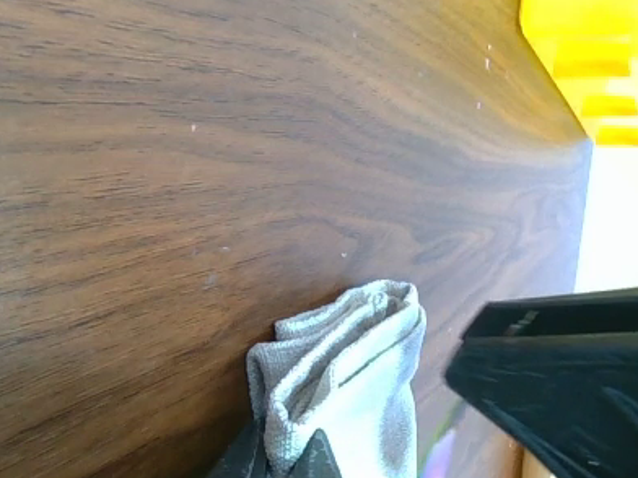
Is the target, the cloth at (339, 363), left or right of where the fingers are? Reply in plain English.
The lateral correction needed for the cloth is to the right.
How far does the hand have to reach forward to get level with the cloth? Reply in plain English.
The fingertips would come level with the cloth after a forward move of 0.8 cm.
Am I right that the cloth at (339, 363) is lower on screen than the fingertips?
No.
